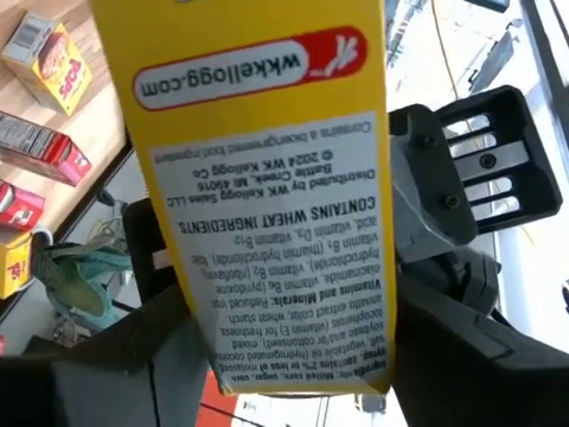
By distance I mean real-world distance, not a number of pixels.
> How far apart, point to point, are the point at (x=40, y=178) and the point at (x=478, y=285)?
64.4 centimetres
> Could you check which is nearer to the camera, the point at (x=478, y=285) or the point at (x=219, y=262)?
the point at (x=219, y=262)
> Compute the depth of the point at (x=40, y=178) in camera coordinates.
59.5 centimetres
